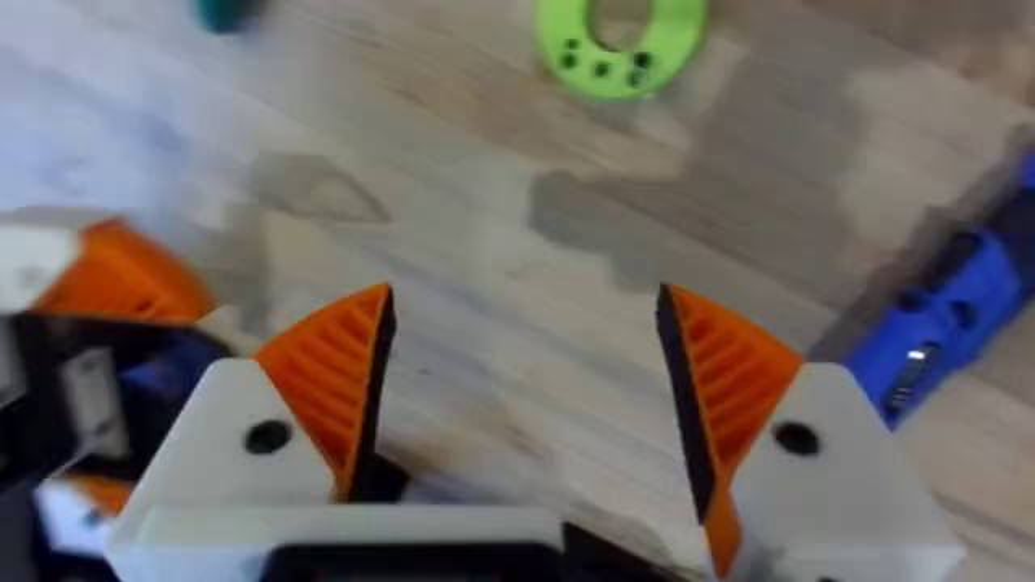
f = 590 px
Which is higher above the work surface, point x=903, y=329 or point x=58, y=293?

It's point x=58, y=293.

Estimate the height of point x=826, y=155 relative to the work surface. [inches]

It's 0.0 in up.

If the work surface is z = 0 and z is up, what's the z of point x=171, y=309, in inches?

It's 6.7 in up.

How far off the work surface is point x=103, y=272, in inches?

Its height is 6.7 in.

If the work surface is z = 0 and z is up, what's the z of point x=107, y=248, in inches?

Its height is 6.8 in.

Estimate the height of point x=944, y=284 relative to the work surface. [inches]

Its height is 1.3 in.

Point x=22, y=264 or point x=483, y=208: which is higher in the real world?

It's point x=22, y=264.

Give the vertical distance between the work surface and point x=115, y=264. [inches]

Its height is 6.8 in.

